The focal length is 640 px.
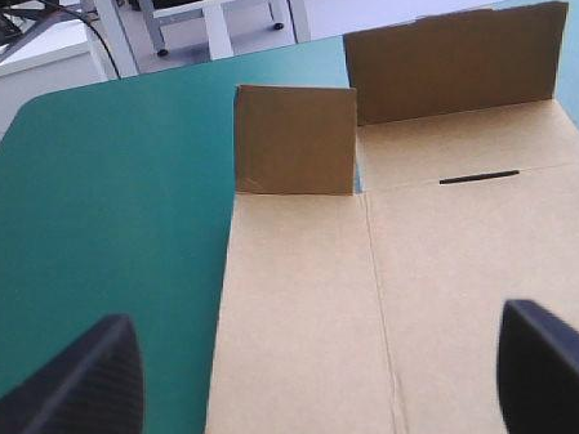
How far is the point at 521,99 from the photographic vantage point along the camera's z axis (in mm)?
539

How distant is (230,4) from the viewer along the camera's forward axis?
2464 millimetres

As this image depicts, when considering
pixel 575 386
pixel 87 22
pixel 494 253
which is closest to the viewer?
pixel 575 386

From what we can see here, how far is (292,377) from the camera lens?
360 millimetres

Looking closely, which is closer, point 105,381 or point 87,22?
point 105,381

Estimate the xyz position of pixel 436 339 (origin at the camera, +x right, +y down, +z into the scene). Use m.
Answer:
(0.083, 0.069, 0.363)

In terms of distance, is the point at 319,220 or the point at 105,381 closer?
the point at 105,381

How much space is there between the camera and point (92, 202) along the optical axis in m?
0.53

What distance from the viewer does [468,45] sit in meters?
0.51

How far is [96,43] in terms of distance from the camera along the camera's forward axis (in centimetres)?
150.0

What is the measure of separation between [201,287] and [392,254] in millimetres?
129

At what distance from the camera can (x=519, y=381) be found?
108mm

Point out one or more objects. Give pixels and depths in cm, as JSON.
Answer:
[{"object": "board", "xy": [418, 294], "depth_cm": 39.2}]

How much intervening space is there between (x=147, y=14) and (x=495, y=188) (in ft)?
7.29

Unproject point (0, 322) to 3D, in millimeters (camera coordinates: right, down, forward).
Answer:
(-192, 70, 439)

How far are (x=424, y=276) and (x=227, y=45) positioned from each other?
1814 millimetres

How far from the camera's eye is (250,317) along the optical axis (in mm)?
401

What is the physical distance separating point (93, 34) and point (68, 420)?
155.2cm
